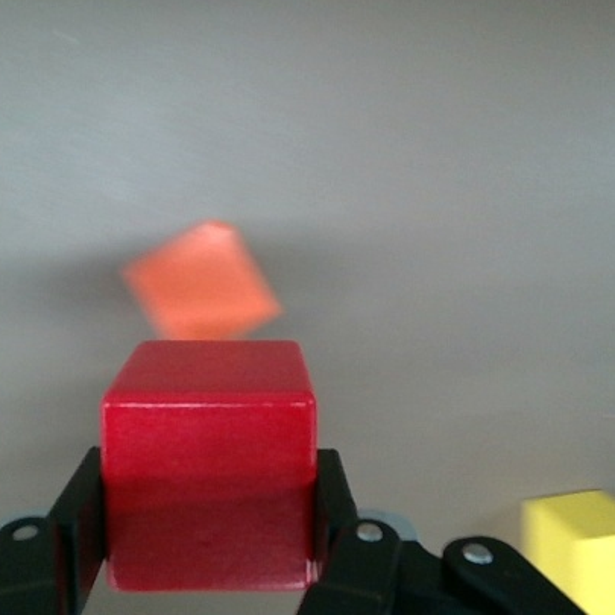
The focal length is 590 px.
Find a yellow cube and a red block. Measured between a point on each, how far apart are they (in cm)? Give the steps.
Yellow cube: at (600, 550), depth ≈ 32.5 cm
Red block: at (208, 421), depth ≈ 13.8 cm
Difference across the image ≈ 24.0 cm
Depth difference = 32.5 - 13.8 = 18.7 cm
Distance = √(difference across the image² + depth difference²) = √(24.0² + 18.7²) = 30.4 cm
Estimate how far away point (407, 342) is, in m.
0.343
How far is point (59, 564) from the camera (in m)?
0.109
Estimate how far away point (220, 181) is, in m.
0.318
